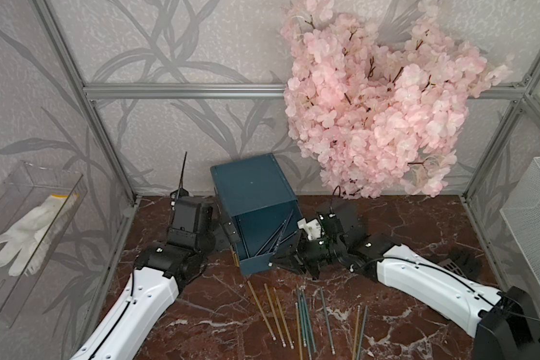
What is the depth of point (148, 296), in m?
0.497
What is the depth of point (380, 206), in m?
1.209
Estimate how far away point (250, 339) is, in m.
0.909
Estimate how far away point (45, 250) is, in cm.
66.6
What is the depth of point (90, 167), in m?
1.036
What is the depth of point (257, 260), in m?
0.808
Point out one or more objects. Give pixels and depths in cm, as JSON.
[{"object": "white glove", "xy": [29, 239], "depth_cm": 69.0}, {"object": "pink blossom artificial tree", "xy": [374, 121], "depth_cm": 63.5}, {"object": "green pencil bundle", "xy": [305, 317], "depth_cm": 93.7}, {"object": "yellow pencil", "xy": [359, 308], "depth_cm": 96.0}]
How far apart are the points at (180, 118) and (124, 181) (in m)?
0.320
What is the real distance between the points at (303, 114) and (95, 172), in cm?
71.1
